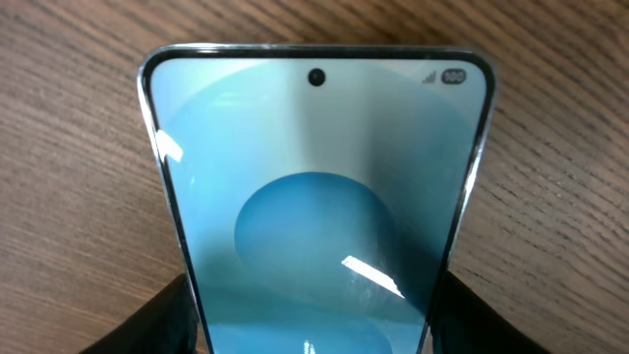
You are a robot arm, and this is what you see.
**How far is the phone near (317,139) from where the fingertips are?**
It's 5.2cm.

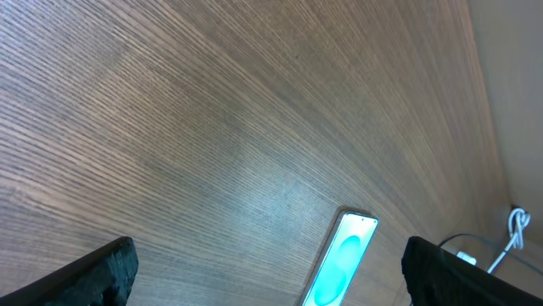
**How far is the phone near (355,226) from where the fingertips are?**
It's 23.8cm.

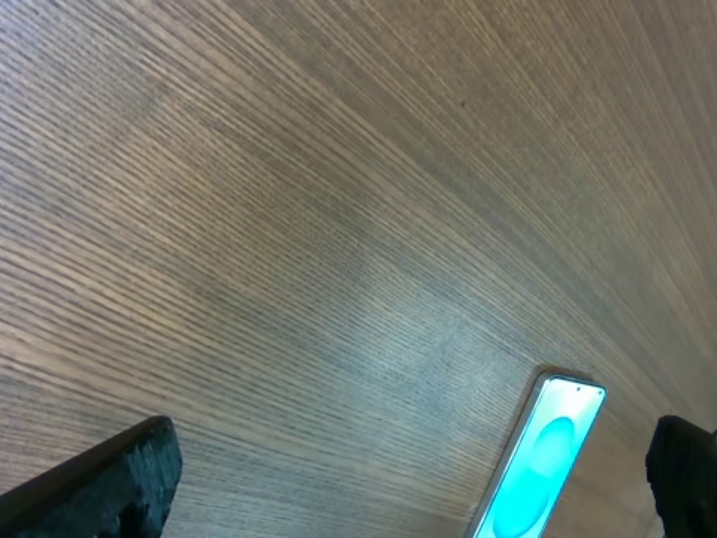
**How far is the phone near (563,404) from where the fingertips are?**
It's 24.0cm.

